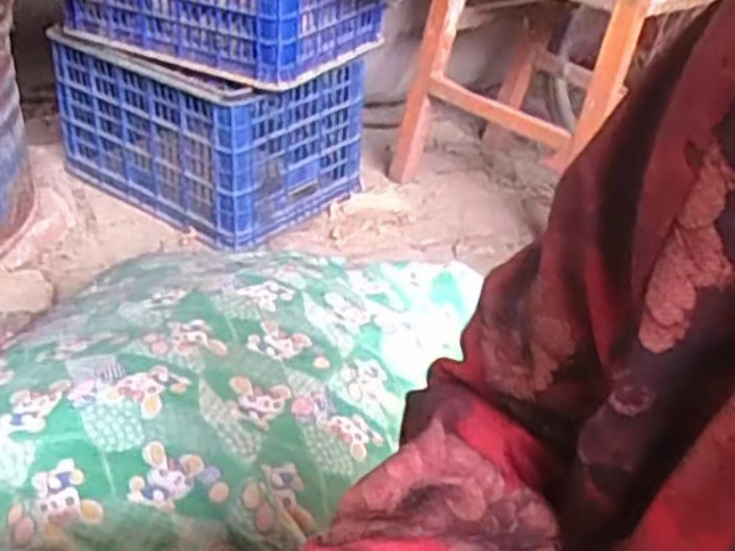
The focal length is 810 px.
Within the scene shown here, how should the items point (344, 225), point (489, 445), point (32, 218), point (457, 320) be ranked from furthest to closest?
point (344, 225)
point (32, 218)
point (457, 320)
point (489, 445)

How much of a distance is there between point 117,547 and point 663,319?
1.535 ft

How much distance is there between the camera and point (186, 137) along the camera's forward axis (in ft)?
4.370

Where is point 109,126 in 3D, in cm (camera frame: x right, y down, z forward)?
(-47.0, -26.8, 146.4)

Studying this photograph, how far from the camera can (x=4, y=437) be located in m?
0.603

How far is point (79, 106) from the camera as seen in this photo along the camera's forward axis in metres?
1.476

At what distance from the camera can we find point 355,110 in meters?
1.514

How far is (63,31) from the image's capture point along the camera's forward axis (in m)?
1.388

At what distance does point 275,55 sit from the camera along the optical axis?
3.948 ft

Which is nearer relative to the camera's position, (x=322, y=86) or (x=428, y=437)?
(x=428, y=437)

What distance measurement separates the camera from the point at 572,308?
26.0cm

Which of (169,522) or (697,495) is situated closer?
(697,495)

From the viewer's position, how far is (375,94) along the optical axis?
1716 mm

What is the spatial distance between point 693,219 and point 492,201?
1446 mm

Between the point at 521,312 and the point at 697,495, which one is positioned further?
the point at 521,312

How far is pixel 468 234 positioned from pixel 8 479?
1058mm

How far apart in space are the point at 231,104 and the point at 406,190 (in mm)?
478

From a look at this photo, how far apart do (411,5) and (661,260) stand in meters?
1.411

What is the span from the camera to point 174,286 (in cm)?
80.2

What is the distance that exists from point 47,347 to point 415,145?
1.002m

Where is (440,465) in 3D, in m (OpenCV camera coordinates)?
(0.025, 0.066, 0.279)

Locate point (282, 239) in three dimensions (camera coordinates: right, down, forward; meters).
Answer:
(-0.151, -0.061, 1.422)

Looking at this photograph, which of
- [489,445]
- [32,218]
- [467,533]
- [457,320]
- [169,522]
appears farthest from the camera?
[32,218]
